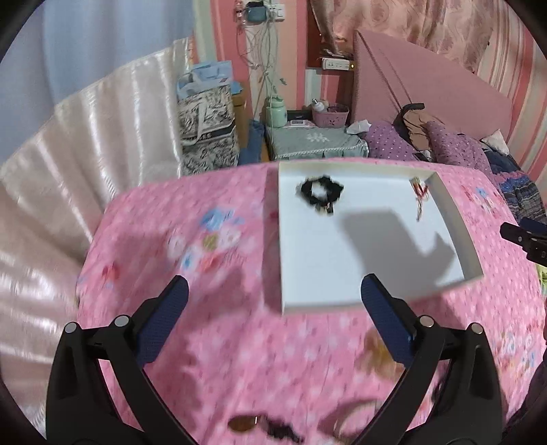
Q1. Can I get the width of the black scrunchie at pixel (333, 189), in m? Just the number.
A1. 0.058

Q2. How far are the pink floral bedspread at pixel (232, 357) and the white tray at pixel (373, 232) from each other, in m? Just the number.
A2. 0.257

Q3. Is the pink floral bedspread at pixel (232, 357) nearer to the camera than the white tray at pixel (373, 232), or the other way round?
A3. pink floral bedspread

